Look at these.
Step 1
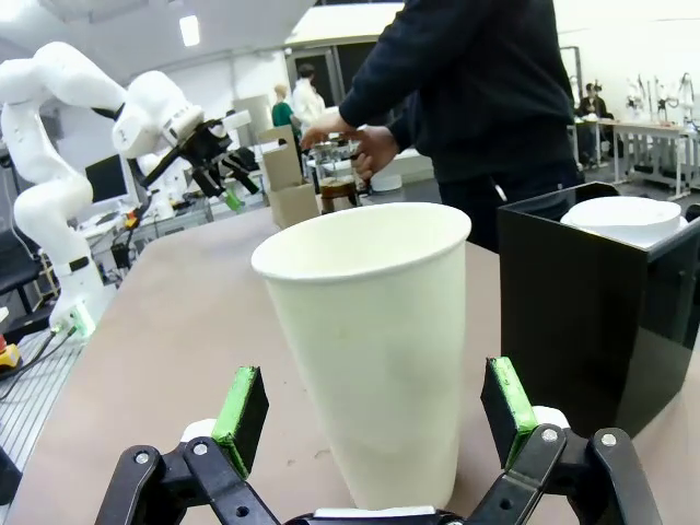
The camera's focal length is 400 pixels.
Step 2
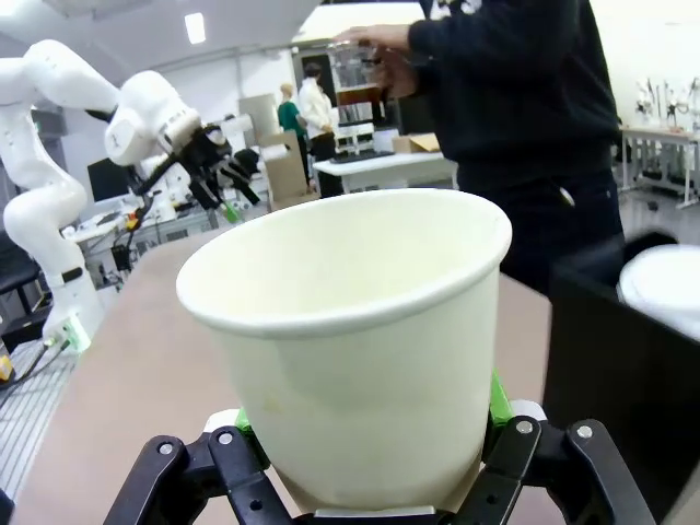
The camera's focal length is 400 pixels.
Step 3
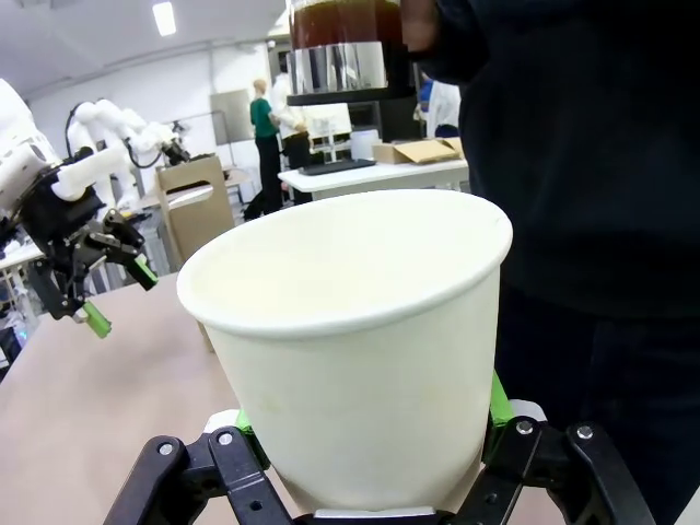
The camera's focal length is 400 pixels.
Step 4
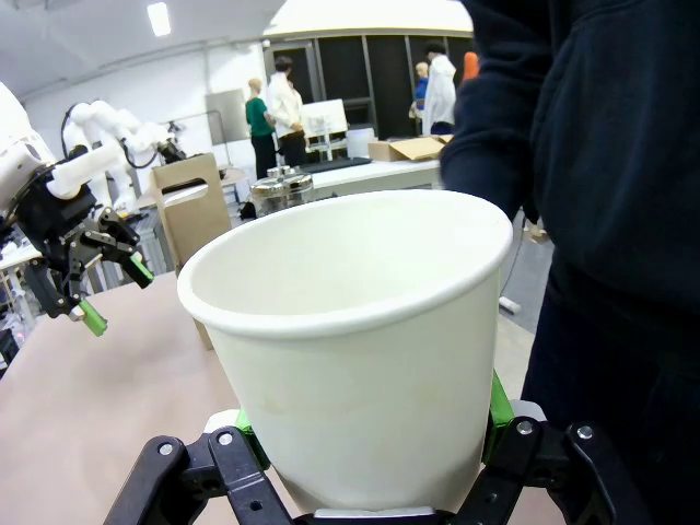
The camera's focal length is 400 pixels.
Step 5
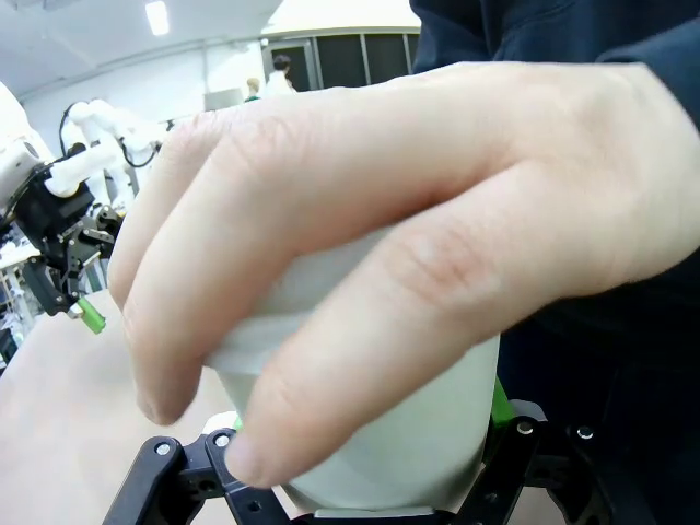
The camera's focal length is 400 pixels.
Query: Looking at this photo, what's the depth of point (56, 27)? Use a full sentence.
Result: The estimated depth of point (56, 27) from the camera is 2418 millimetres.
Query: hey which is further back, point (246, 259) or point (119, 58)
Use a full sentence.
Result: Of point (246, 259) and point (119, 58), the more remote from the camera is point (119, 58).
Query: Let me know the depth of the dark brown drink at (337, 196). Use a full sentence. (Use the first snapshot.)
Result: From the lens, the dark brown drink at (337, 196) is about 889 millimetres away.
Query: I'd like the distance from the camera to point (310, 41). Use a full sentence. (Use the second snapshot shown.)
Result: In camera coordinates, point (310, 41) has a depth of 5949 millimetres.
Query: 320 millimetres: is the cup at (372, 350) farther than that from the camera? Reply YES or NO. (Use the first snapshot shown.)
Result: NO.
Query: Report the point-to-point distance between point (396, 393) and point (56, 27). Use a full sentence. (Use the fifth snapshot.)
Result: Between point (396, 393) and point (56, 27), the distance is 4257 millimetres.
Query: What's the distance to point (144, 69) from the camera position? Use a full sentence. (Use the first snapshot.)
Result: Measured from the camera, point (144, 69) is 5104 millimetres away.
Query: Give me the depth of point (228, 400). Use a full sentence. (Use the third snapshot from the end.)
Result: Point (228, 400) lies at roughly 378 millimetres from the camera.
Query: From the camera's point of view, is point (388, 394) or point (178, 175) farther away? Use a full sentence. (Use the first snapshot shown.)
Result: Between point (178, 175) and point (388, 394), the one lying at greater depth is point (178, 175).
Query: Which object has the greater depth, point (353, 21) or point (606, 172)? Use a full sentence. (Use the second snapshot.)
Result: Between point (606, 172) and point (353, 21), the one that lies farther from the camera is point (353, 21).
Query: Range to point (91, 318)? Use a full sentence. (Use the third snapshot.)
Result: The distance from the camera to point (91, 318) comes out to 334 millimetres.
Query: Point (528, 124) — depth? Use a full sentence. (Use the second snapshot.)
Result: The camera depth at point (528, 124) is 486 millimetres.
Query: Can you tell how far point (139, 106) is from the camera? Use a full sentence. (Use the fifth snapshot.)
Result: The range from the camera to point (139, 106) is 5110 millimetres.
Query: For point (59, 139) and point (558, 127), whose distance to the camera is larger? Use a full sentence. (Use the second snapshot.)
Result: Of point (59, 139) and point (558, 127), the one with the larger depth is point (59, 139).
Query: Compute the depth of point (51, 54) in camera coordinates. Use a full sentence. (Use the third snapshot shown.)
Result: The camera depth at point (51, 54) is 3017 millimetres.
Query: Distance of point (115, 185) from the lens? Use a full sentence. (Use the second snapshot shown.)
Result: The distance between the lens and point (115, 185) is 2786 millimetres.
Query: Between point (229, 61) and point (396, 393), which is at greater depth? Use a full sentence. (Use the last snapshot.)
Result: From the camera's viewpoint, the farther of point (229, 61) and point (396, 393) is point (229, 61).
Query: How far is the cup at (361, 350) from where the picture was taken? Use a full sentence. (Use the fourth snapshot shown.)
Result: From the lens, the cup at (361, 350) is about 69 millimetres away.
